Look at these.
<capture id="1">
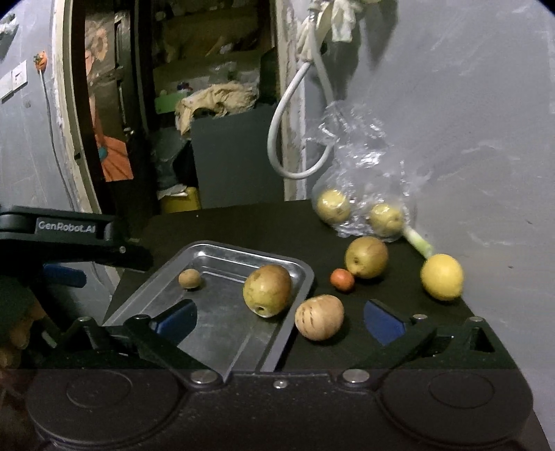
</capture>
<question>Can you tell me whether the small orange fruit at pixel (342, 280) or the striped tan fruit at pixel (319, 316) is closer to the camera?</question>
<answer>striped tan fruit</answer>
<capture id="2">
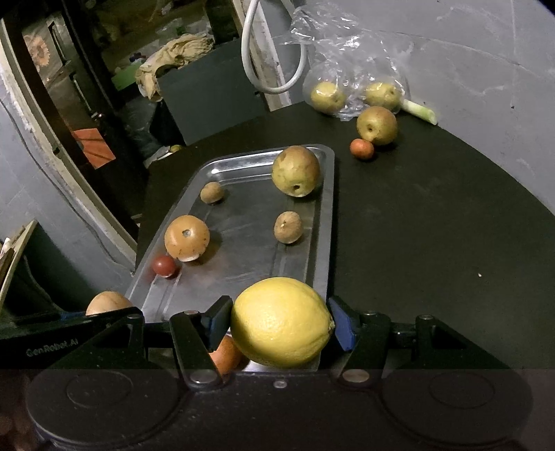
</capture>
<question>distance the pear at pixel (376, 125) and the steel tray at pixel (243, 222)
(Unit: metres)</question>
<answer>0.200</answer>
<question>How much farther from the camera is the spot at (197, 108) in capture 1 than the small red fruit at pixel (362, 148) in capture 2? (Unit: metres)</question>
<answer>0.915</answer>
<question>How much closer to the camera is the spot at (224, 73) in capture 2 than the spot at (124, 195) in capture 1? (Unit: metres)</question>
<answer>0.571</answer>
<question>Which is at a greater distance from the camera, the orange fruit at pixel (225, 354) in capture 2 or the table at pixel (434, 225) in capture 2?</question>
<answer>table</answer>
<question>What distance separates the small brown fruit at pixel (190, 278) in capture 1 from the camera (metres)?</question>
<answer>0.317</answer>
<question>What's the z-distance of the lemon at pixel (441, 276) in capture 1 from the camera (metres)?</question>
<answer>0.264</answer>
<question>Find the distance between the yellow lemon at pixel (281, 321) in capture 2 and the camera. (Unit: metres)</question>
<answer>0.114</answer>
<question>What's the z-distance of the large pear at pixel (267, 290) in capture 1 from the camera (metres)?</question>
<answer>0.261</answer>
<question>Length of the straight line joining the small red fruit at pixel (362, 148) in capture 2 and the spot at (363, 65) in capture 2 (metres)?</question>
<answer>0.174</answer>
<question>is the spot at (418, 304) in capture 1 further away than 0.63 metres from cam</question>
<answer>no</answer>
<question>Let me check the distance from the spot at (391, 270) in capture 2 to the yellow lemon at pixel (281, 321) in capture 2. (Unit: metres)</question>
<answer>0.126</answer>
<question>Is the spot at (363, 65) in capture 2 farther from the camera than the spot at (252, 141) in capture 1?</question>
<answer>no</answer>
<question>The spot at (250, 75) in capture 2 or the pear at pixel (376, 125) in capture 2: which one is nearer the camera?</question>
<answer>pear at pixel (376, 125) in capture 2</answer>
